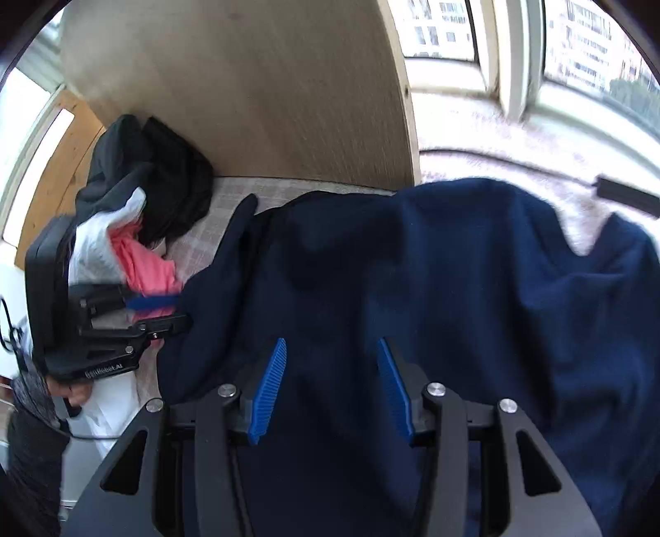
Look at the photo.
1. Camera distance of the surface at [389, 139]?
129 mm
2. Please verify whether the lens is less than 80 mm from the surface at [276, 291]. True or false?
false
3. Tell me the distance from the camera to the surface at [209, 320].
168 mm
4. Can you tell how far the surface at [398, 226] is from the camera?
136 mm
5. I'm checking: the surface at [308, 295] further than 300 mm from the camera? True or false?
false
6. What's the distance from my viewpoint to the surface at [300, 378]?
139 mm
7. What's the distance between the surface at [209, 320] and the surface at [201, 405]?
113 mm
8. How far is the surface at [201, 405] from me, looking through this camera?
65 mm
